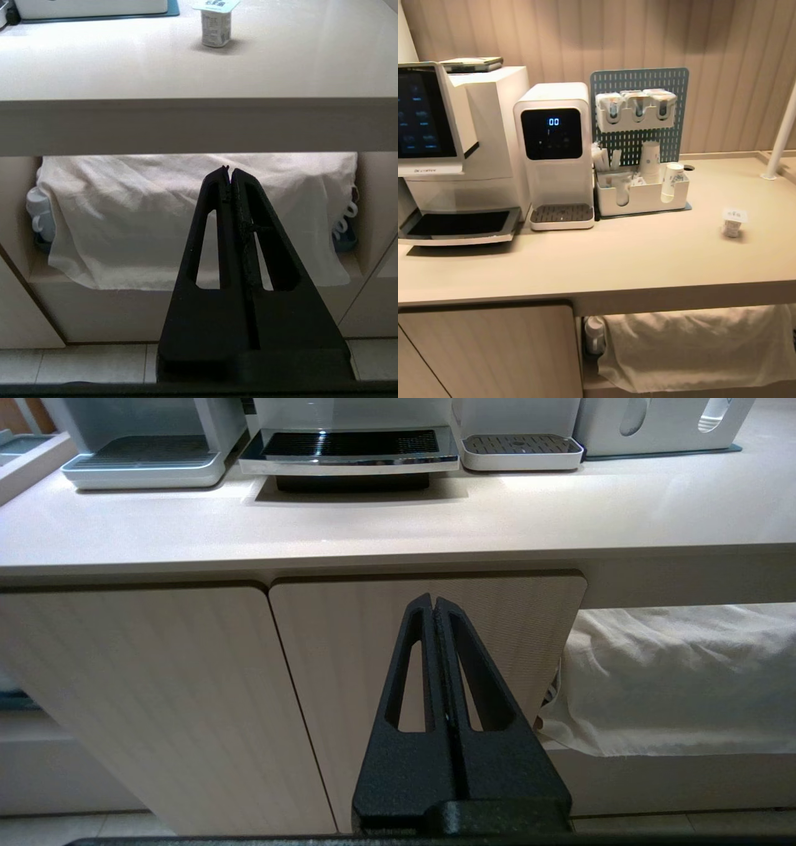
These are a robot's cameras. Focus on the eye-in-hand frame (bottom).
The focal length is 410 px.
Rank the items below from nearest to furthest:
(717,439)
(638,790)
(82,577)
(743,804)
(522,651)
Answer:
(82,577) → (522,651) → (717,439) → (638,790) → (743,804)

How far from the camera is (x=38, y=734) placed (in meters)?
0.884

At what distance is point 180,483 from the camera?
0.602 metres

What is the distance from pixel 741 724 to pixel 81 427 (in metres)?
1.329

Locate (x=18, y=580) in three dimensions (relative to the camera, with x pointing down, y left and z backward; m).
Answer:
(-0.057, 0.460, -0.490)

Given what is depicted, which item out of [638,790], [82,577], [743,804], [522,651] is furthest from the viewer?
[743,804]

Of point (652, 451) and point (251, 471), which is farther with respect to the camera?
point (652, 451)

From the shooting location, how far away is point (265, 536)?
1.670 ft

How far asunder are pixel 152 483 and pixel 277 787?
629 mm

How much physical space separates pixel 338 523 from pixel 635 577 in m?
0.390

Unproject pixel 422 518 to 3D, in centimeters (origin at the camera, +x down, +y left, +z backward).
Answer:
(-14.4, -3.1, -53.8)

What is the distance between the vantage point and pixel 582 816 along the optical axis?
110.6 centimetres

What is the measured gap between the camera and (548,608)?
21.12 inches

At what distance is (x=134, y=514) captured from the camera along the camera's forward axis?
55.4 cm

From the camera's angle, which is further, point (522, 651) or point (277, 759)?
point (277, 759)

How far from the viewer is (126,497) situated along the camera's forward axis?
1.943 ft

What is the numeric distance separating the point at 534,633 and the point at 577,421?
0.381 metres

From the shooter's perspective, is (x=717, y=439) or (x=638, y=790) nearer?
(x=717, y=439)

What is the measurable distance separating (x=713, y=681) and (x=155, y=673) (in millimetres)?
1035

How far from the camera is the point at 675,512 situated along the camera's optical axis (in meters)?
0.545

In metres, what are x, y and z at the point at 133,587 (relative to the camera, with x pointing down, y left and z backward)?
(-0.049, 0.324, -0.495)

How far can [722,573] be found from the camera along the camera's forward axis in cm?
51.8

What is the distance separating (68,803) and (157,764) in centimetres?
59.4
